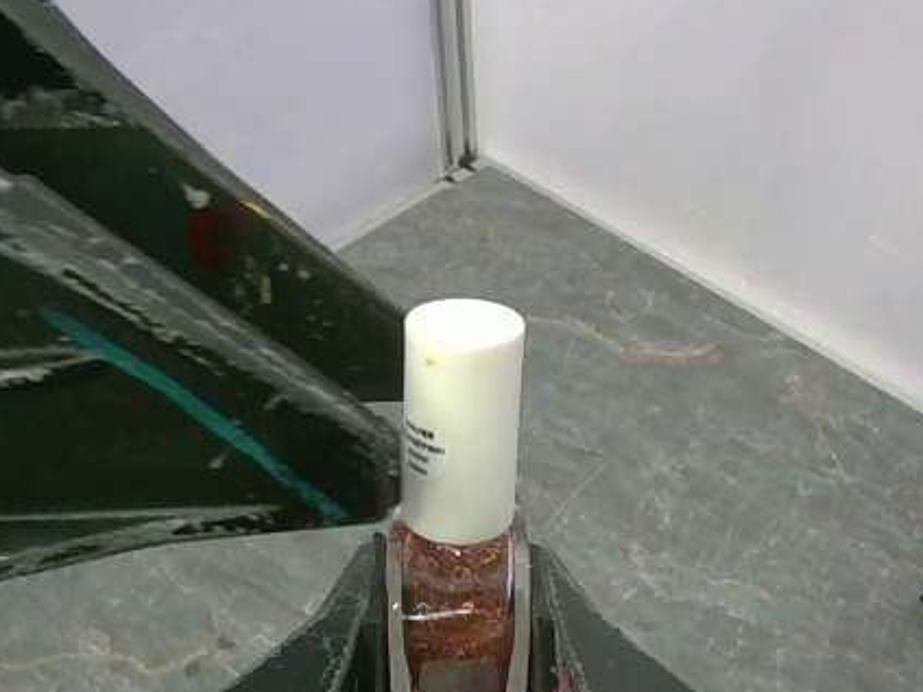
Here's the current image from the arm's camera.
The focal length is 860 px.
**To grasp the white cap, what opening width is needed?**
Probably around 15 mm.

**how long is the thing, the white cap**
My estimate is 33 mm.

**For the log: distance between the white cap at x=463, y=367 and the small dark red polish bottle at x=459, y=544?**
Estimated: 26 mm.

